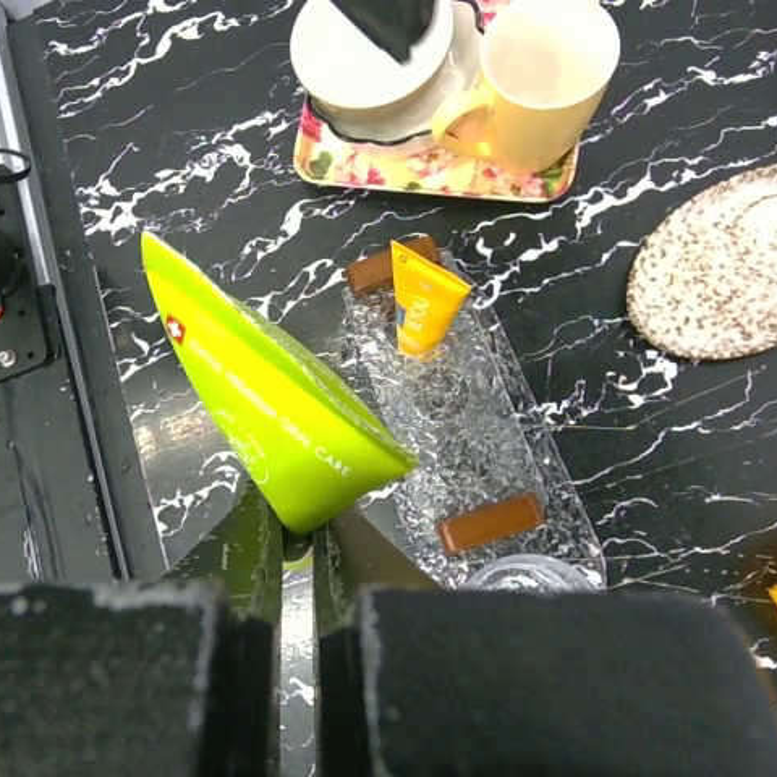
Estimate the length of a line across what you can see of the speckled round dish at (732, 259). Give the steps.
Real size ≈ 12.4 cm
Edges: (722, 182), (722, 358)
Size in the image = 358 - 182 = 176 px
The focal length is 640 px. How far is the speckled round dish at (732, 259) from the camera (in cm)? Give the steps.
Depth = focal length * real size / size in the image = 640 * 12.4 / 176 = 45.1 cm
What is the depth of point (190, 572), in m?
0.084
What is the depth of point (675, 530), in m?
0.415
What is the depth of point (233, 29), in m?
0.560
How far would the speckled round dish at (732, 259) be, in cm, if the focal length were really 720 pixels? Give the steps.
Depth = focal length * real size / size in the image = 720 * 12.4 / 176 = 50.7 cm
